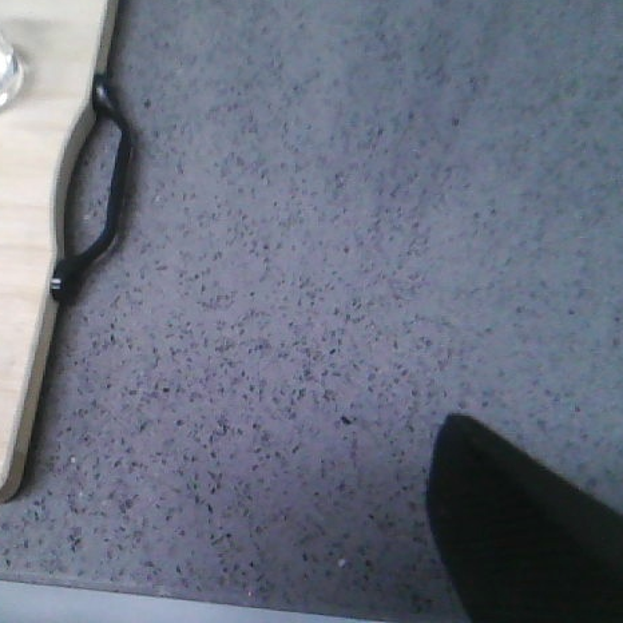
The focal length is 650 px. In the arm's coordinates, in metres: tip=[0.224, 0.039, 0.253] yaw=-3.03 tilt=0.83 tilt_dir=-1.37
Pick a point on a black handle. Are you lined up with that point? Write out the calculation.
Black handle: pixel (70, 272)
Spot straight below the gripper: (263, 544)
Offset right in the image ≈ -0.074 m
Offset up in the image ≈ 0.108 m
Image right, in the arm's axes = (cos(yaw), sin(yaw)) = (cos(-3.03), sin(-3.03)) = (-0.994, -0.111)
Image up, in the arm's axes = (-sin(yaw), cos(yaw)) = (0.111, -0.994)
Move = offset right · image right + offset up · image up = -0.074 · (-0.994, -0.111) + 0.108 · (0.111, -0.994) = (0.086, -0.099) m
Target = tip + move = (0.224, 0.039) + (0.086, -0.099) = (0.310, -0.060) m
Length of the move = √(0.086² + (-0.099)²) = 0.131 m
Lined up (within 0.02 m)? 0.131 ≥ 0.02, so no
